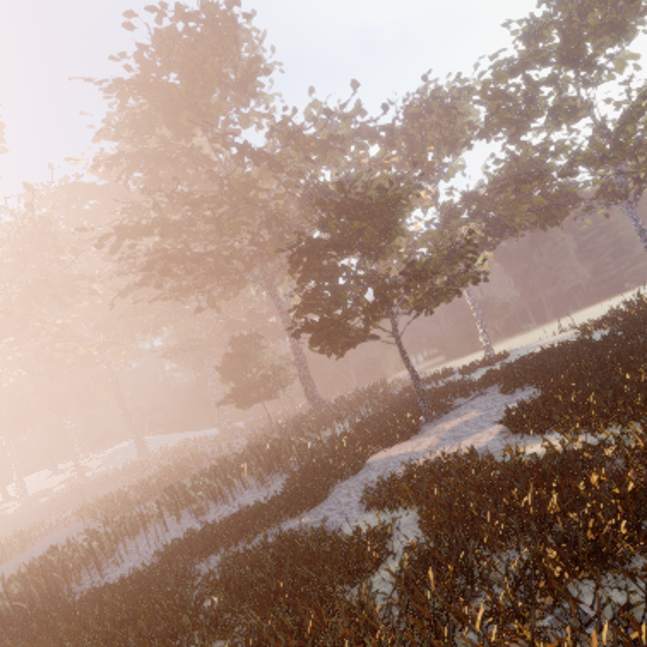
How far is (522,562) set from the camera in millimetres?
6206

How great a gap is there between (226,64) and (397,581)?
34813 millimetres

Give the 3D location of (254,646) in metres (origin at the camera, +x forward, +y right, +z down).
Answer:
(7.03, -0.87, 3.99)

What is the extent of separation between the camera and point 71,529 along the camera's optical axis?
35456 millimetres

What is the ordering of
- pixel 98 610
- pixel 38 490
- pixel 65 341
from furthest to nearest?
1. pixel 38 490
2. pixel 65 341
3. pixel 98 610

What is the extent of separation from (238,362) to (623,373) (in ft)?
100

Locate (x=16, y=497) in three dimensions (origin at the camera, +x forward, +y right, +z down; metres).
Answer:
(70.47, -39.36, 21.97)

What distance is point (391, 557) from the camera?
28.5 ft

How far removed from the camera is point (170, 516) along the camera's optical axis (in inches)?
903

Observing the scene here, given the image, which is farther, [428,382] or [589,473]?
[428,382]

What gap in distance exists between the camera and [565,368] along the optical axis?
16603mm

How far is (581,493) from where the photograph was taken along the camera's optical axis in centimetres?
757

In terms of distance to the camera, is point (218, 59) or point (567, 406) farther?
point (218, 59)

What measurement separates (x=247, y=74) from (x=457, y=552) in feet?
107

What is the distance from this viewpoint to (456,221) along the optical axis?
37.0m

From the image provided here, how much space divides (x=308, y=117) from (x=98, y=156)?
21.7m

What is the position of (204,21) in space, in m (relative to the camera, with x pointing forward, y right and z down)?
(30.37, -6.83, -17.40)

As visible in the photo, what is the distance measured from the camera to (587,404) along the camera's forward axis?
11.4 meters

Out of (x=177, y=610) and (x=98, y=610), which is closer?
(x=177, y=610)

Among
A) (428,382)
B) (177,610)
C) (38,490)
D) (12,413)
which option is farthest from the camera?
(38,490)

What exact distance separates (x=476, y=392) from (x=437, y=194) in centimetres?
2849

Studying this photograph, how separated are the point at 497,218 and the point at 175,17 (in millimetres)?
23586

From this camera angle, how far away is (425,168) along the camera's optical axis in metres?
39.8
